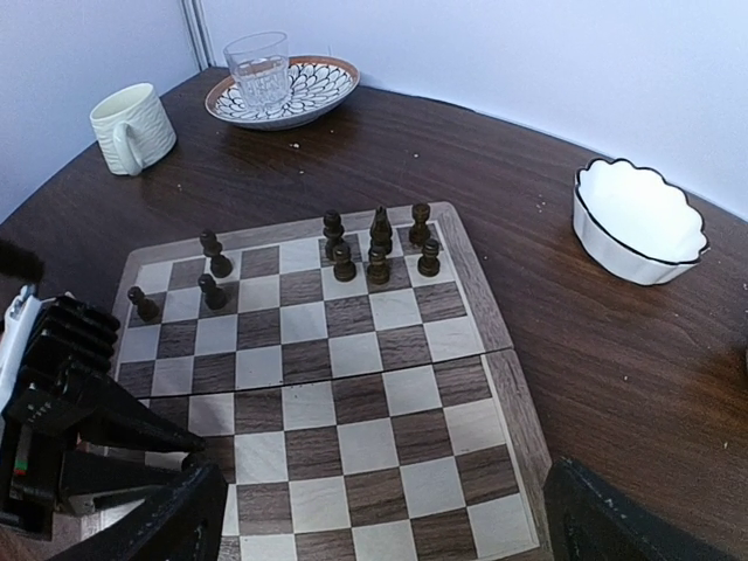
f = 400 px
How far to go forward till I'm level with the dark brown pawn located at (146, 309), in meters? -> Roughly 0.161m.
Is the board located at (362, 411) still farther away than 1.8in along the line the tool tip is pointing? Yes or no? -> yes
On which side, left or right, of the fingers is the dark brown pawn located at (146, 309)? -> That's left.
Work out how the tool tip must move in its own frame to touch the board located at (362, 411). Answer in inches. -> It's 0.5in to the left, 2.8in down and 4.2in forward.
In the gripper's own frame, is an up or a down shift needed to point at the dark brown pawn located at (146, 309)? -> Go down.
